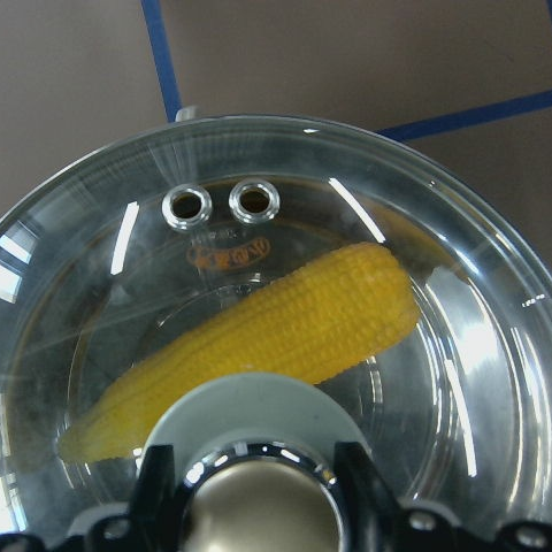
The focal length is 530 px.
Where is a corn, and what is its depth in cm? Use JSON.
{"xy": [344, 307], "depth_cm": 22.6}
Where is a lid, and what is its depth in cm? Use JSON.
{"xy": [158, 230], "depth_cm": 23.6}
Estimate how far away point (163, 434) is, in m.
0.151
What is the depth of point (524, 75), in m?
0.318
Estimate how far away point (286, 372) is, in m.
0.228
